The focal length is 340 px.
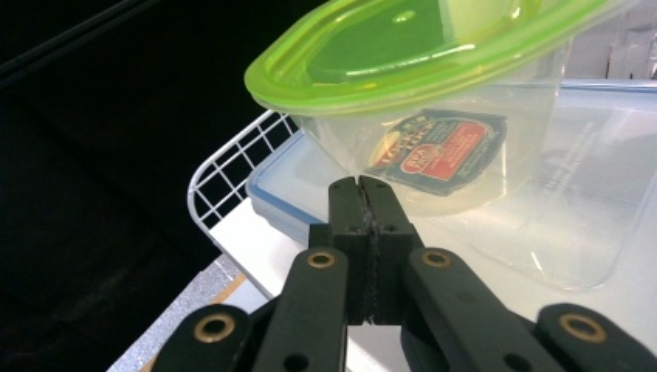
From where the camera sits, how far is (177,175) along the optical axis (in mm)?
1164

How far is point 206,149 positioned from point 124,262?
47.3 centimetres

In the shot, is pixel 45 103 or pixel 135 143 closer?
pixel 45 103

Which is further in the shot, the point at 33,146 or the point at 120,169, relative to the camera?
the point at 120,169

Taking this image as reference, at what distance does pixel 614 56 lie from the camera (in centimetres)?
117.0

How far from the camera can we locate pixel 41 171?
0.935m

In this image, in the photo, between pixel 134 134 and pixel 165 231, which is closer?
pixel 134 134

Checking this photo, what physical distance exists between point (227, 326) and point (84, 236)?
123.7 cm

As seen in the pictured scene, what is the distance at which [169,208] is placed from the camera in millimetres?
1185

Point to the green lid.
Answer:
[411,75]

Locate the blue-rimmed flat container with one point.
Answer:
(589, 202)

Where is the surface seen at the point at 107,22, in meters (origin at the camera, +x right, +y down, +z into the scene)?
(-0.579, -0.434, 0.880)

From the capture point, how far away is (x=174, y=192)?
1175 millimetres

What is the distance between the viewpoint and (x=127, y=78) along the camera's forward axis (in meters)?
0.978

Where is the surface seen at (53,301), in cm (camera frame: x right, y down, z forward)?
(-83.0, 34.8, 101.2)

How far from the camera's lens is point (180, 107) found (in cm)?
110.0

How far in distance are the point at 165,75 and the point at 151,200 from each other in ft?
1.366

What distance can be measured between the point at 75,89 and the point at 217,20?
1.509ft

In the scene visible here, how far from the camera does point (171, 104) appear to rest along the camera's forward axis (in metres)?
1.080
